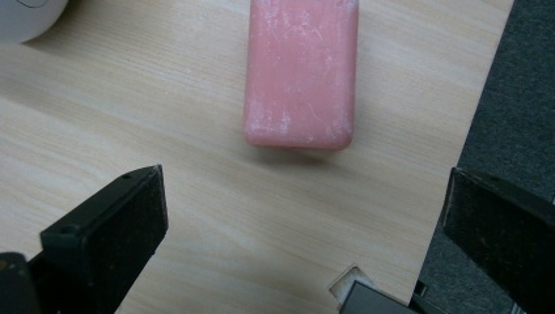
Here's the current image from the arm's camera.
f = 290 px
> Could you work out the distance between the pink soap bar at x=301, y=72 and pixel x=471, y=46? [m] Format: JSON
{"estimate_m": 0.104}
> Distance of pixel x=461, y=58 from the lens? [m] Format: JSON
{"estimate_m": 0.158}
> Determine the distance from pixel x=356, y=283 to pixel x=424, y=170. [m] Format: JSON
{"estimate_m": 0.072}
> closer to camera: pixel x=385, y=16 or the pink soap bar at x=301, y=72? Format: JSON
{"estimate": "pink soap bar at x=301, y=72"}
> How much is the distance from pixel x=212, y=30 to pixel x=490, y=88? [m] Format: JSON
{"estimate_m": 0.952}
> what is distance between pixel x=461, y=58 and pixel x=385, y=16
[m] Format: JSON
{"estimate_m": 0.048}
